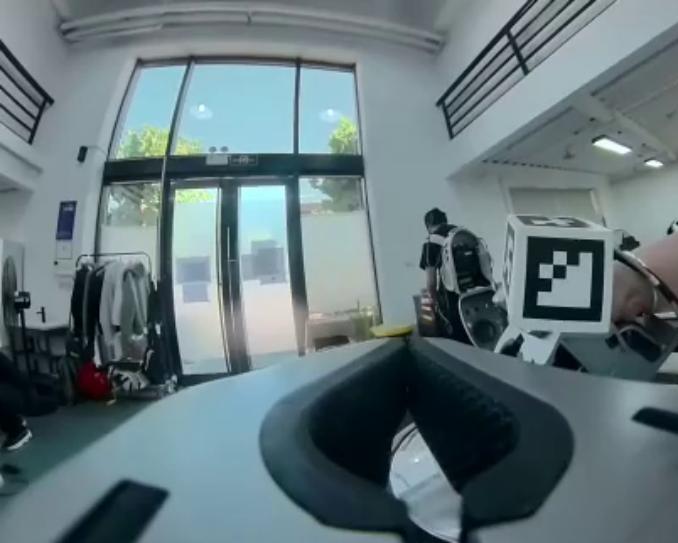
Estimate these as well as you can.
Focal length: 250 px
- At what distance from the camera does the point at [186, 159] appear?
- 355.2 centimetres
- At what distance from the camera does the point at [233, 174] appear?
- 366.4 centimetres
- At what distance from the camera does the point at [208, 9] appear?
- 281.7 centimetres
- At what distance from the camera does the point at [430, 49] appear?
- 374.6 centimetres
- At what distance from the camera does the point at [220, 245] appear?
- 366.7 centimetres
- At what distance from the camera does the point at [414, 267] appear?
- 391.5 centimetres
